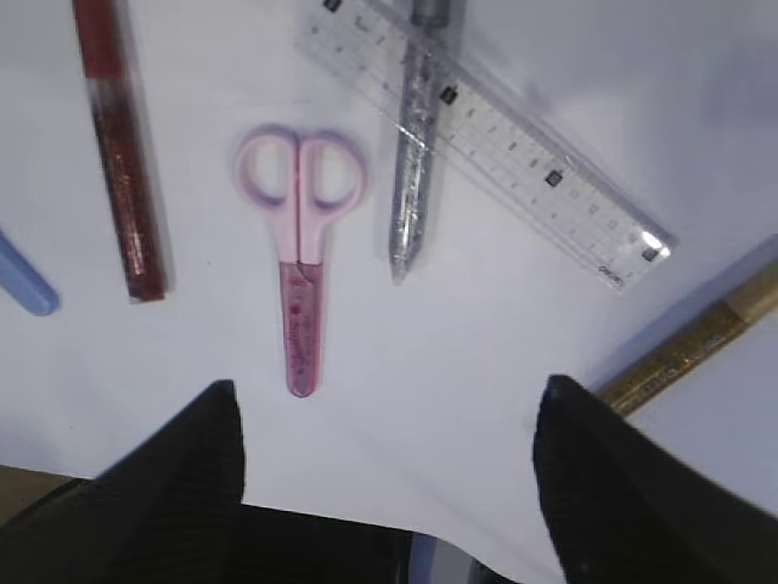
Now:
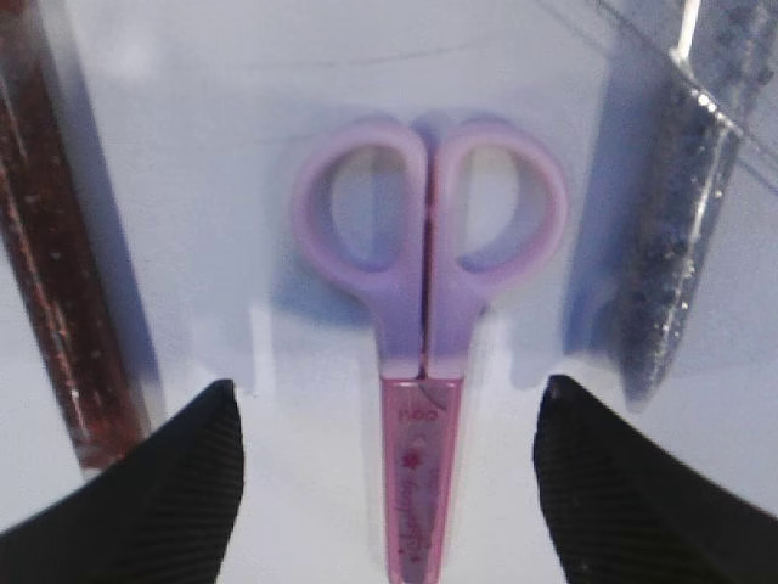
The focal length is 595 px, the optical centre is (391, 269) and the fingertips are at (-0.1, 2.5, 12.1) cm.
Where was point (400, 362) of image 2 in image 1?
[287, 254]
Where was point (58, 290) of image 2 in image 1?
[127, 201]
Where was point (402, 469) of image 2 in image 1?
[290, 314]
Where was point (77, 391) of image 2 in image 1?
[130, 252]
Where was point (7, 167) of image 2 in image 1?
[109, 140]
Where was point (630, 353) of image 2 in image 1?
[392, 253]
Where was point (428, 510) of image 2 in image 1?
[305, 341]
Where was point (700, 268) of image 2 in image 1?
[423, 208]
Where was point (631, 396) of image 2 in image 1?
[394, 275]
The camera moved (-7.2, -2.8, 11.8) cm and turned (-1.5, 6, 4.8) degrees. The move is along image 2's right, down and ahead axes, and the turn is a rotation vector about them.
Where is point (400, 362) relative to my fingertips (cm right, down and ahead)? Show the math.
Match in image 1: (287, 254)
Lens distortion: small
Without the rotation = (287, 254) rotated by (1.5, -6, -4.8) degrees = (220, 249)
Parallax in x = 220 - 400 = -180 px
Pixels from centre = 220 - 391 = -171 px
Depth = (focal length · move right - pixels from centre · move ahead) / parallax = (595 · (-7.2) - (-171) · 11.8) / (-180) = (-4284 - (-2017.8)) / (-180) = -2266.2 / (-180) = 12.6 cm
Right of the camera = (x - centre x) · depth / focal length = (400 - 391) · 12.6 / 595 = 0.2 cm
Down from the camera = (y - centre y) · depth / focal length = (362 - 269) · 12.6 / 595 = 2.0 cm
From the fingertips = (right, down, depth) - fingertips = (0.2, 2.0, 12.6) - (-0.1, 2.5, 12.1) = (0.3, -0.5, 0.5) cm
If I closed now, would that point be between the fingertips? maybe
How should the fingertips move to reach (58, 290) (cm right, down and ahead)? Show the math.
Match in image 1: (127, 201)
Lens distortion: small
Without the rotation = (127, 201) rotated by (1.5, -6, -4.8) degrees = (42, 207)
Parallax in y = 207 - 290 = -83 px
Pixels from centre = 207 - 269 = -62 px
Depth = (focal length · move down - pixels from centre · move ahead) / parallax = (595 · (-2.8) - (-62) · 11.8) / (-83) = (-1666 - (-731.6)) / (-83) = -934.4 / (-83) = 11.3 cm
Right of the camera = (x - centre x) · depth / focal length = (58 - 391) · 11.3 / 595 = -6.3 cm
Down from the camera = (y - centre y) · depth / focal length = (290 - 269) · 11.3 / 595 = 0.4 cm
From the fingertips = (right, down, depth) - fingertips = (-6.3, 0.4, 11.3) - (-0.1, 2.5, 12.1) = (-6.2, -2.1, -0.8) cm
If I closed now, would that point be between the fingertips? no
